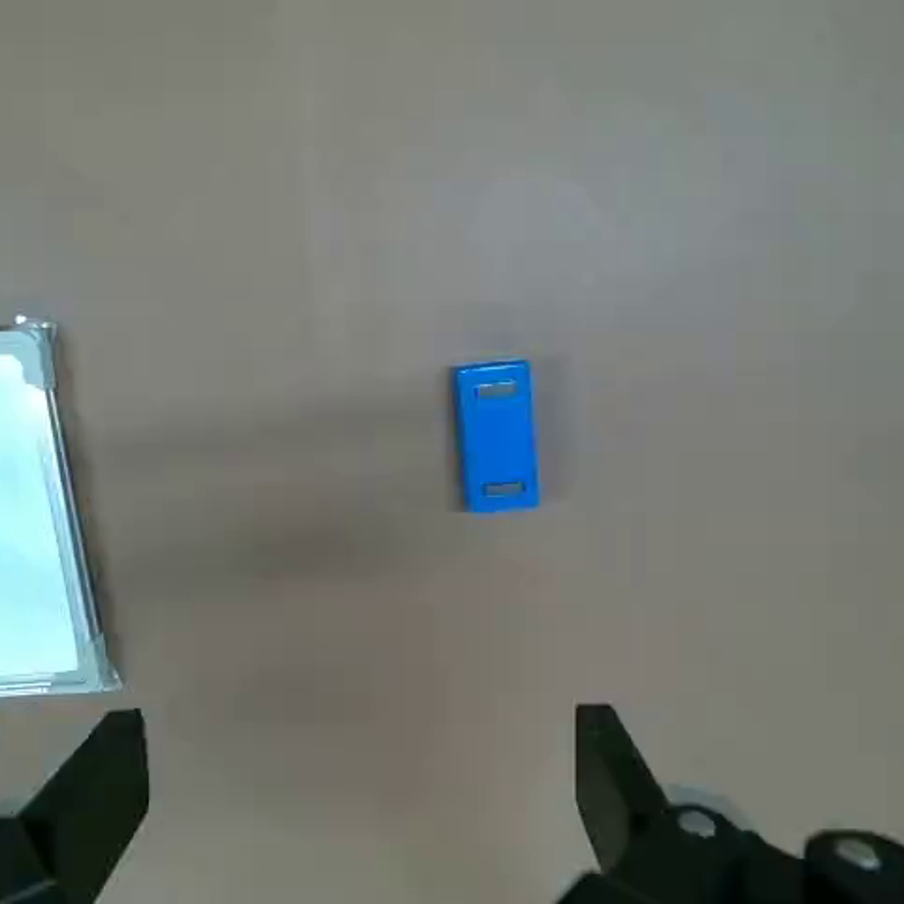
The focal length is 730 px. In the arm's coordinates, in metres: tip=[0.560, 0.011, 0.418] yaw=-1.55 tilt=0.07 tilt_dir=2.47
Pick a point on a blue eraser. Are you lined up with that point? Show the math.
Blue eraser: at (494, 409)
Spot straight below the gripper: (422, 436)
Error right in the image ≈ 0.052 m
Error up in the image ≈ 0.024 m
Image right, in the arm's axes = (cos(yaw), sin(yaw)) = (cos(-1.55), sin(-1.55)) = (0.021, -1.000)
Image up, in the arm's axes = (-sin(yaw), cos(yaw)) = (1.000, 0.021)
Move = error right * image right + error up * image up = 0.052 * (0.021, -1.000) + 0.024 * (1.000, 0.021) = (0.025, -0.051) m
Goal = tip + move = (0.560, 0.011) + (0.025, -0.051) = (0.585, -0.040) m
Distance to move = sqrt(0.025^2 + (-0.051)^2) = 0.057 m
Lined up (within 0.02 m)? 0.057 >= 0.02, so no
